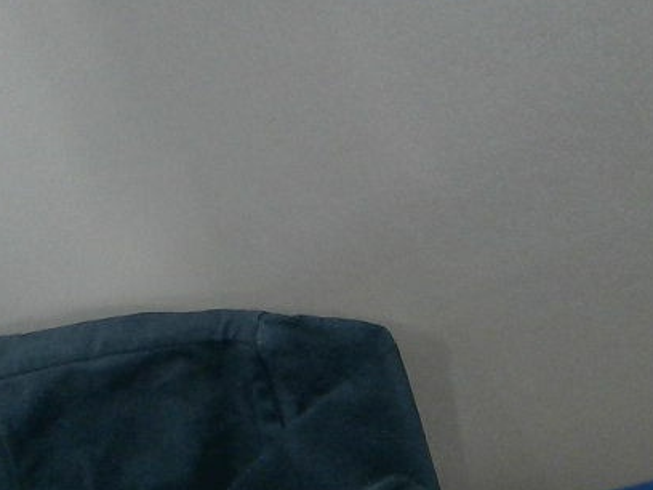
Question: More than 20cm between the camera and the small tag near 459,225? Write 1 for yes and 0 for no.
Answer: I can't see the small tag here.

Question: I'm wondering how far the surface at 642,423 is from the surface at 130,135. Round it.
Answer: 20cm

